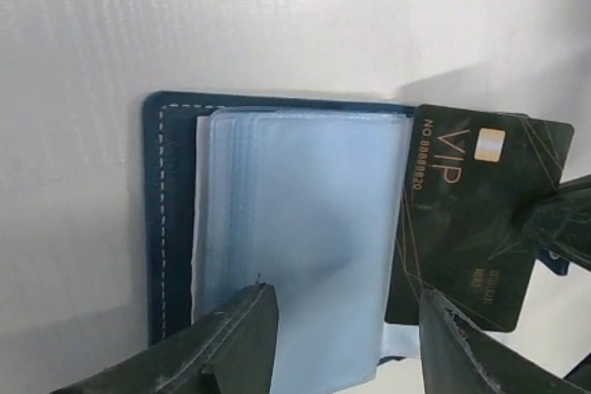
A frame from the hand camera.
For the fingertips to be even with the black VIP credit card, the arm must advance 52 mm.
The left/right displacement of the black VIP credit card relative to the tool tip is 44 mm right.
